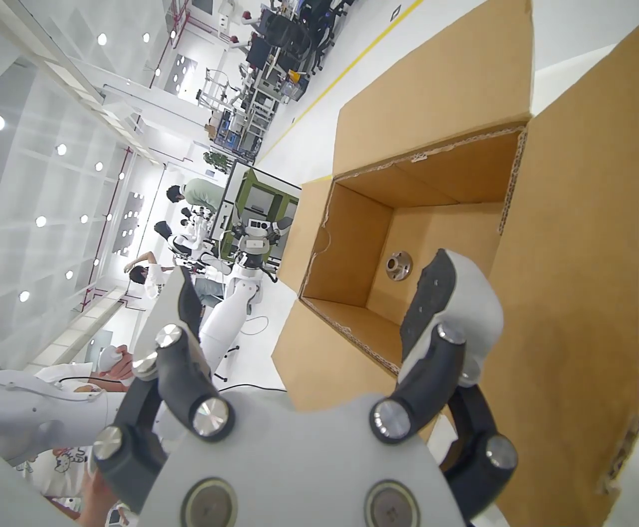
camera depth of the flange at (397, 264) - 0.422 m.
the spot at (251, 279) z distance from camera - 0.596 m.
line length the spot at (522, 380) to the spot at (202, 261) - 3.391 m.
